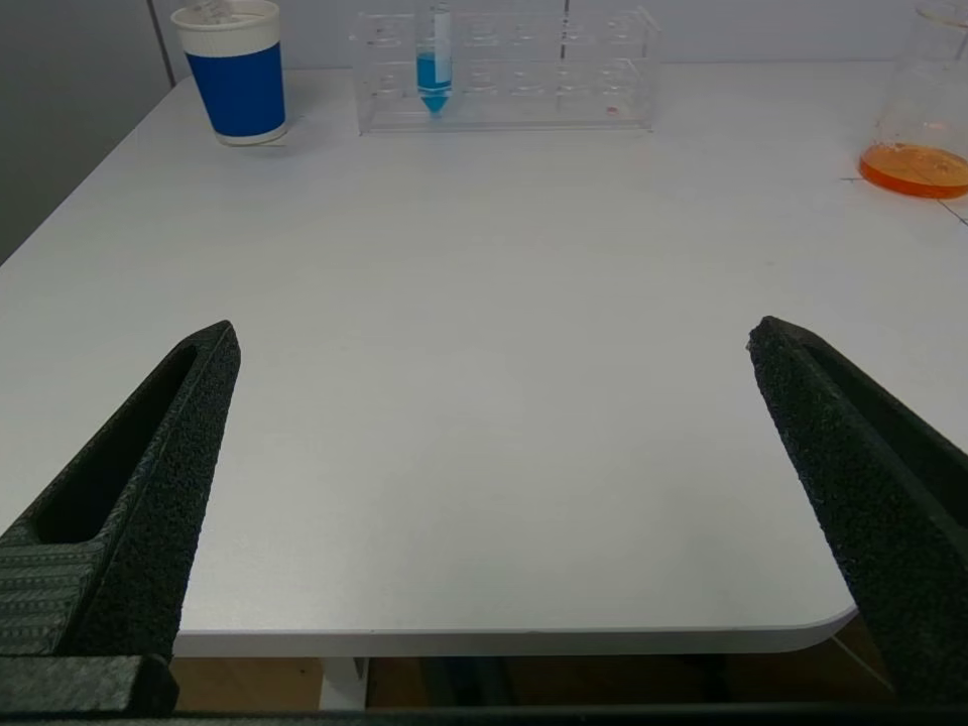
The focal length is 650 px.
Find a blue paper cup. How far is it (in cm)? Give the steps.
Pixel: (231, 48)
Edges: (193, 75), (281, 69)
Apparent span = sqrt((281 - 193)**2 + (75 - 69)**2) = 88 px
Physical span ~ 6.5 cm
Distance from the camera = focal length * physical span / apparent span = 650 * 6.5 / 88 = 48.0 cm
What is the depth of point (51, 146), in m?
0.782
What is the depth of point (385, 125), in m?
0.543
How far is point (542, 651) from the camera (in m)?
0.222
